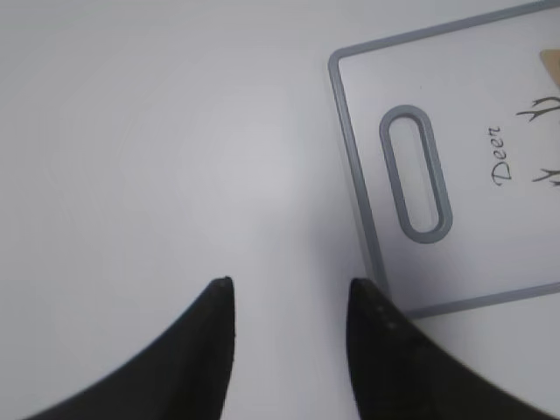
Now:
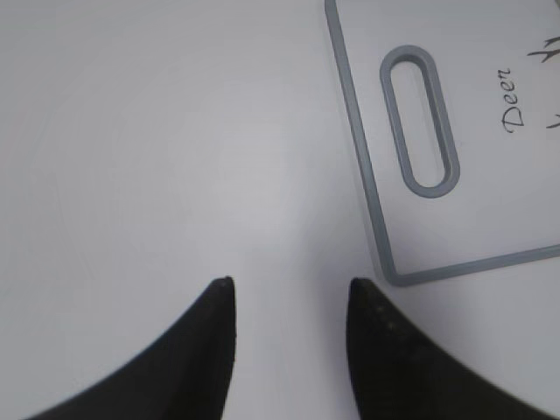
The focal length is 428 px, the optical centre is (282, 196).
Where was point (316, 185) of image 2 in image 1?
[320, 231]
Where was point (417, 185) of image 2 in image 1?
[413, 232]
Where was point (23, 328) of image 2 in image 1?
[55, 358]
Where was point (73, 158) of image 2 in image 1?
[96, 204]
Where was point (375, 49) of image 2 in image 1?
[376, 106]
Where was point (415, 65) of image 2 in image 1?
[412, 121]
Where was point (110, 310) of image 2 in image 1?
[134, 342]
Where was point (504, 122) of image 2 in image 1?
[493, 175]
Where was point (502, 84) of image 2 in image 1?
[492, 141]
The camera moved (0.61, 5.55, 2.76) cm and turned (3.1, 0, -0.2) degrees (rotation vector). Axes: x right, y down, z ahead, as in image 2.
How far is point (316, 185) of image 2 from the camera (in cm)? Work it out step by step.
Match in image 1: (320, 231)
Lens distortion: small
Corrected for the turn = (320, 231) rotated by (-3.1, 0, 0.2) degrees = (320, 255)
Disparity in y = 255 − 185 = 70 px
Pixels from centre = 255 − 196 = 59 px
Depth = (focal length × move down − pixels from centre × move ahead) / disparity = (428 × 5.55 − 59 × 2.76) / 70 = (2375.4 − 162.84) / 70 = 2212.56 / 70 = 31.6 cm
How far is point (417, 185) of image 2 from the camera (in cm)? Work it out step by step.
Match in image 1: (413, 232)
Lens distortion: small
Corrected for the turn = (413, 232) rotated by (-3.1, 0, 0.2) degrees = (414, 256)
Disparity in y = 256 − 185 = 71 px
Pixels from centre = 256 − 196 = 60 px
Depth = (focal length × move down − pixels from centre × move ahead) / disparity = (428 × 5.55 − 60 × 2.76) / 71 = (2375.4 − 165.6) / 71 = 2209.8 / 71 = 31.1 cm
